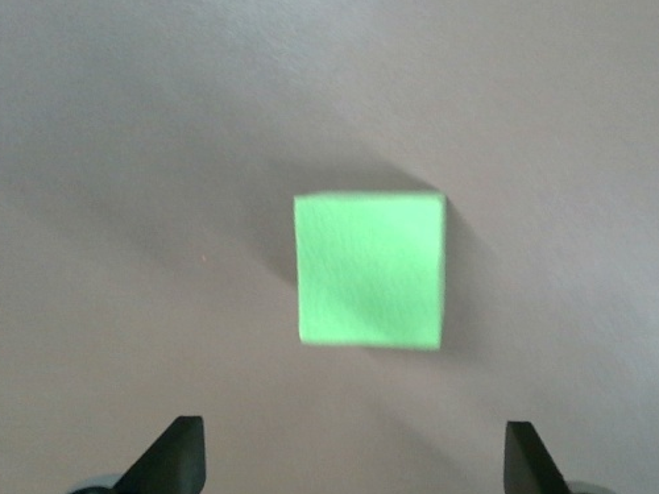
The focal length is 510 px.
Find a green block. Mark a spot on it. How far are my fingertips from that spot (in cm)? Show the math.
Where the fingertips would meet: at (355, 446), depth ≈ 16.4 cm
Green block: at (371, 248), depth ≈ 20.5 cm
Ahead = object depth − fingertip depth = 20.5 − 16.4 = 4.1 cm
Right of the fingertips ≈ 0.4 cm
Down from the fingertips ≈ -6.4 cm
Straight-line distance = √(ahead² + right² + down²) = √(4.1² + 0.4² + (-6.4)²) = 7.6 cm
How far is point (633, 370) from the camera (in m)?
0.26
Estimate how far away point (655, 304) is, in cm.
25.6
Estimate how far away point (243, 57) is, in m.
0.26
